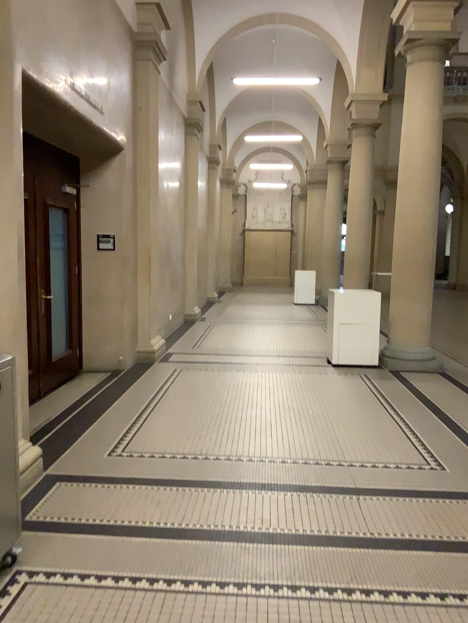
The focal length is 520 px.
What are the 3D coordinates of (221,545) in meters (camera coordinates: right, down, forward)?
(-0.07, 1.18, 2.61)

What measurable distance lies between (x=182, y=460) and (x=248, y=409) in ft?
4.34

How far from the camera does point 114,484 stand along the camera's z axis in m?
3.29

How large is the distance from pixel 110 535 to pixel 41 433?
1.80m

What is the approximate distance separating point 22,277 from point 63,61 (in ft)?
6.90

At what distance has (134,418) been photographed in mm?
4613

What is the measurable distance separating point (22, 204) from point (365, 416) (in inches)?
132

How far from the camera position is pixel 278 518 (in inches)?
116

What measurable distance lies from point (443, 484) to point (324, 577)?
1477 mm

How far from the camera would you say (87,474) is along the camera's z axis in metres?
3.42

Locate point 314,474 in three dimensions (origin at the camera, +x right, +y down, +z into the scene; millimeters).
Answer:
(533, 1108, 3482)

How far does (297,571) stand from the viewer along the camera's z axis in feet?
7.92

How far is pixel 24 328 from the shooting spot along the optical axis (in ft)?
11.1

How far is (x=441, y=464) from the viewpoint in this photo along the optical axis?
3715mm

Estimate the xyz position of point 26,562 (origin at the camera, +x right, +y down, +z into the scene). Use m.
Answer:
(-0.98, 1.20, 2.45)

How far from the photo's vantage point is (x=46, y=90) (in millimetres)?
4031

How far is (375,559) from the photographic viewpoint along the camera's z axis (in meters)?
2.44
